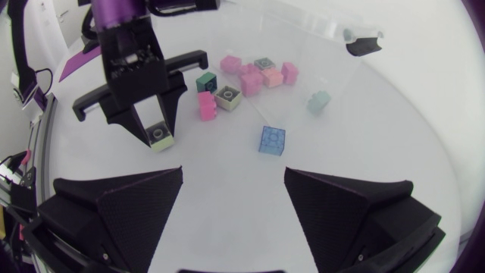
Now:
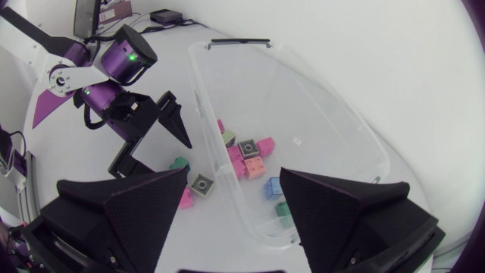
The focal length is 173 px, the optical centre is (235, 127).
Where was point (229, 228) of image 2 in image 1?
[253, 142]
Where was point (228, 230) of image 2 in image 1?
[252, 144]
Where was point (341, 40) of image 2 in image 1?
[358, 4]
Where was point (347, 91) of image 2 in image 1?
hidden
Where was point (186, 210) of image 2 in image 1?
[207, 122]
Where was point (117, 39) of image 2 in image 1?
out of view
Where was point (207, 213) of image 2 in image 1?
[230, 125]
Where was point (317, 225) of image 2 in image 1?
on the gripper
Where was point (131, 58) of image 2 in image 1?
out of view
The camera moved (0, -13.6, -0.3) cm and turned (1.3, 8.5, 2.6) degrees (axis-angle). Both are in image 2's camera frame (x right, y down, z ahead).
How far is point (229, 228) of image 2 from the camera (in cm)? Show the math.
Same point in image 1: (253, 142)
Lens distortion: too large to triangulate
Depth by eye ≈ 24.3 cm
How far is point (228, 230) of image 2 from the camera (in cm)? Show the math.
Same point in image 1: (252, 144)
Lens distortion: too large to triangulate
Depth by eye ≈ 24.1 cm
